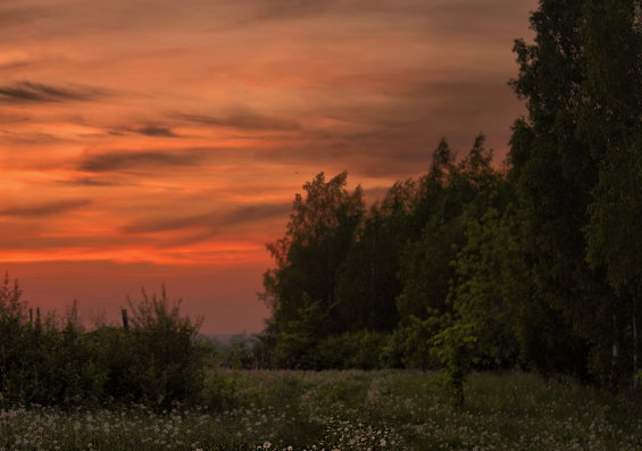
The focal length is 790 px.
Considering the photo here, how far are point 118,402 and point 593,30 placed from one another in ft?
49.9

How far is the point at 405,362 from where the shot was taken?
151 feet

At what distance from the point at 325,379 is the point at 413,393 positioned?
5.05 meters

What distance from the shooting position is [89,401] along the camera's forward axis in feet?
56.9

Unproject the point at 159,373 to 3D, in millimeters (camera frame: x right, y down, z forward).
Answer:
(-3986, 3649, 18970)

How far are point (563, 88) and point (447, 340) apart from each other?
8909mm

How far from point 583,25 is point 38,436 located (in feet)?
58.1

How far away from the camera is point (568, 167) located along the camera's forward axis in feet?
76.9

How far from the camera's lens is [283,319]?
57.4 meters

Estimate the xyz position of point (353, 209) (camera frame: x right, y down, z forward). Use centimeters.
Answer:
(223, -112, 5796)

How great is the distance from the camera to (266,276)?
59.8 metres

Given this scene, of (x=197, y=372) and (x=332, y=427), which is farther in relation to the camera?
(x=197, y=372)

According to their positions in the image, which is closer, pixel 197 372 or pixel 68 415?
pixel 68 415

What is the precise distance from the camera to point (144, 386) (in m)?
18.5

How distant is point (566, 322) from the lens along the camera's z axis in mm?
27159

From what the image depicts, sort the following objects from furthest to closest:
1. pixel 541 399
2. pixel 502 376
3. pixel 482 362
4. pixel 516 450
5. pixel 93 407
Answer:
pixel 482 362
pixel 502 376
pixel 541 399
pixel 93 407
pixel 516 450

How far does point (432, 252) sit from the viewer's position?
45244 mm

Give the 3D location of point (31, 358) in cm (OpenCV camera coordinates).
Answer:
(-690, 318, 1795)

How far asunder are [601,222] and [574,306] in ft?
16.7

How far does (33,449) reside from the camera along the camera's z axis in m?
10.9

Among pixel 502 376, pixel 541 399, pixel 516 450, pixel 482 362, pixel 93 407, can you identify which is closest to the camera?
pixel 516 450

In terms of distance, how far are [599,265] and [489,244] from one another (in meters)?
13.3

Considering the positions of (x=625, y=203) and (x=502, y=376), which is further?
(x=502, y=376)
